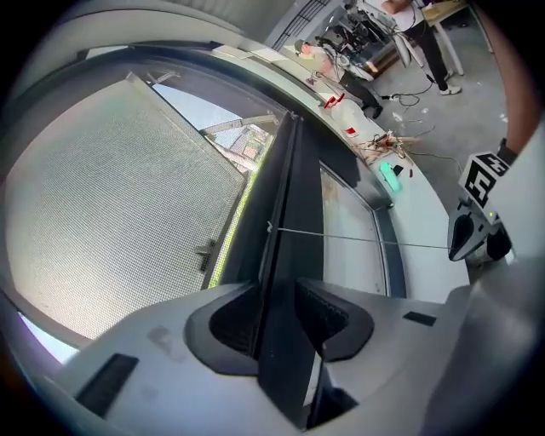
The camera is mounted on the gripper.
The long dark metal rail at pixel column 288, row 197 has a depth from the camera of 14.6 cm.
Comparing the spot at pixel column 266, row 272 and the spot at pixel column 173, row 161, the smaller distance from the camera belongs to the spot at pixel column 266, row 272.
Measured point to point, the long dark metal rail at pixel column 288, row 197 and the spot at pixel column 218, row 132 are 49.6 cm apart.
